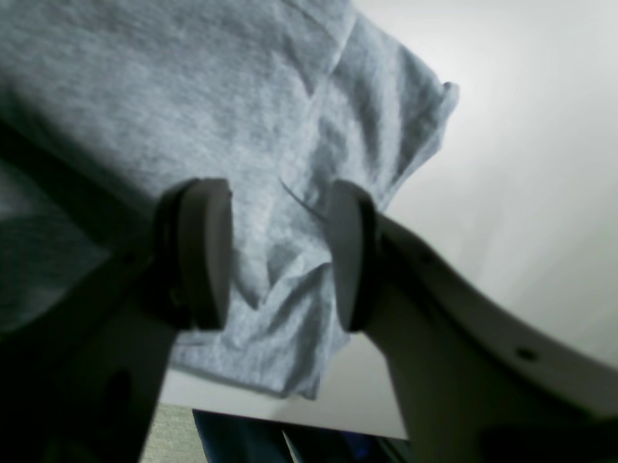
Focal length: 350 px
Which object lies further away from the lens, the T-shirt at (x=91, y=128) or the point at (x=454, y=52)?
The point at (x=454, y=52) is farther.
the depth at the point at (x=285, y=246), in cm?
I'd estimate 21.5 cm.
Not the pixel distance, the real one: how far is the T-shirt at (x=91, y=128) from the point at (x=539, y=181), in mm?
~336 mm
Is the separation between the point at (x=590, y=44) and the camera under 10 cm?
no
